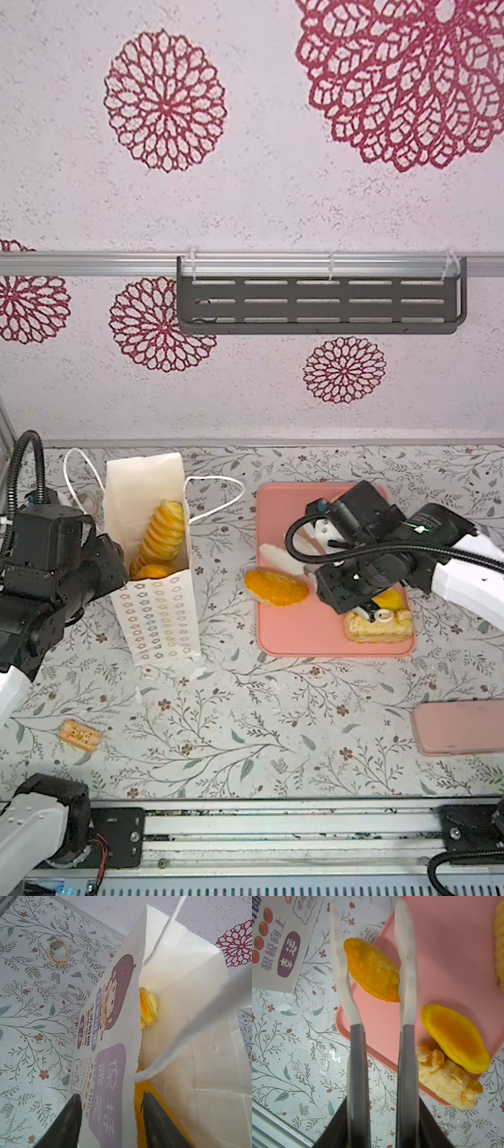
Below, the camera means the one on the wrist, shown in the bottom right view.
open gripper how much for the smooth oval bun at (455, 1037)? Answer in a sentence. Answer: The estimated width of the smooth oval bun at (455, 1037) is 0.060 meters.
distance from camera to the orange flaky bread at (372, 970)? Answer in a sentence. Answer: The orange flaky bread at (372, 970) has a depth from the camera of 0.199 meters.
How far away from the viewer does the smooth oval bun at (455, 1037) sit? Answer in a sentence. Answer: The z-distance from the camera to the smooth oval bun at (455, 1037) is 0.211 meters.
